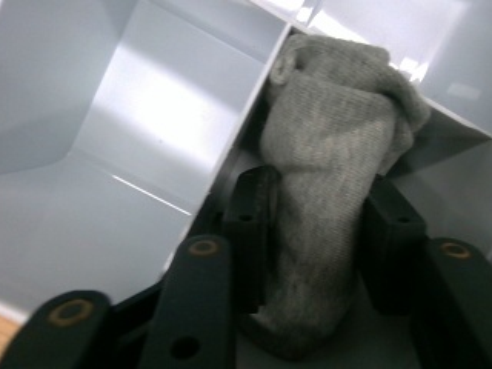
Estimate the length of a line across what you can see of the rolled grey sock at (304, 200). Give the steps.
True span ~ 7.1 cm
Edge pixels: (253, 325), (369, 47)
Apparent span = sqrt((369 - 253)**2 + (325 - 47)**2) = 301 px
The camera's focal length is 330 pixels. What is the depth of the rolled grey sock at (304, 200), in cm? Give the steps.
Depth = focal length * true span / apparent span = 330 * 7.1 / 301 = 7.8 cm
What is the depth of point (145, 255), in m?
0.10
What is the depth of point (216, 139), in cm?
13.4
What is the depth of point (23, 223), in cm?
8.5
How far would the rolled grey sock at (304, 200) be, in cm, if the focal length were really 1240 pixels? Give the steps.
Depth = focal length * true span / apparent span = 1240 * 7.1 / 301 = 29.2 cm
